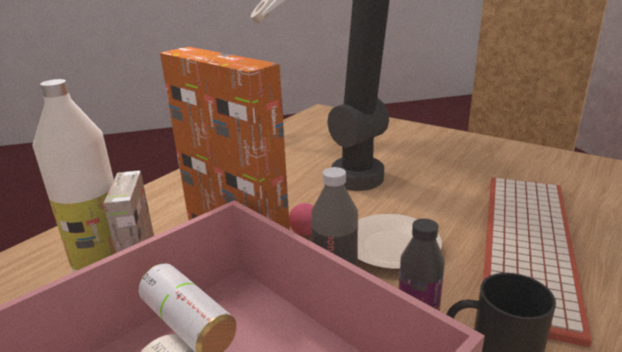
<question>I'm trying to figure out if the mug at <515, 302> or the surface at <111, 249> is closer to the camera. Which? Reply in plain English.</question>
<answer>The mug at <515, 302>.</answer>
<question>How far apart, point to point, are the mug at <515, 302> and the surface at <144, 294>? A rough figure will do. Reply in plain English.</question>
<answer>Best guess: 0.45 m.</answer>
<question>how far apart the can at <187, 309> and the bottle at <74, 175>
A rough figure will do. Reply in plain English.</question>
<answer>Approximately 0.26 m.</answer>
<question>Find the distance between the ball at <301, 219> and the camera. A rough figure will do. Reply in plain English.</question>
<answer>Roughly 0.81 m from the viewpoint.</answer>
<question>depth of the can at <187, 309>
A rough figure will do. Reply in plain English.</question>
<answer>The camera is 0.53 m from the can at <187, 309>.</answer>
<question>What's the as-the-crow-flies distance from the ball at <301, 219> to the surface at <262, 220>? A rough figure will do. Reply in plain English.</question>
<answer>The distance is about 0.16 m.</answer>
